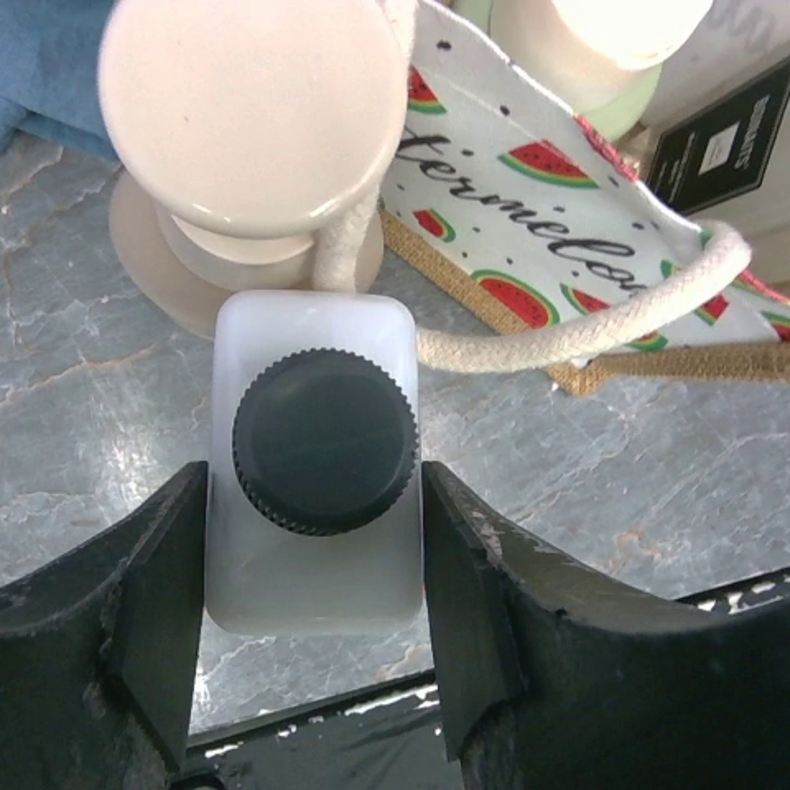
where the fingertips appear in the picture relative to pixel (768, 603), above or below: Above.
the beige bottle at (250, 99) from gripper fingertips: 83 mm.
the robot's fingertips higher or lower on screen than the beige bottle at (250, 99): Lower.
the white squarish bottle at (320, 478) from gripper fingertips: 35 mm.
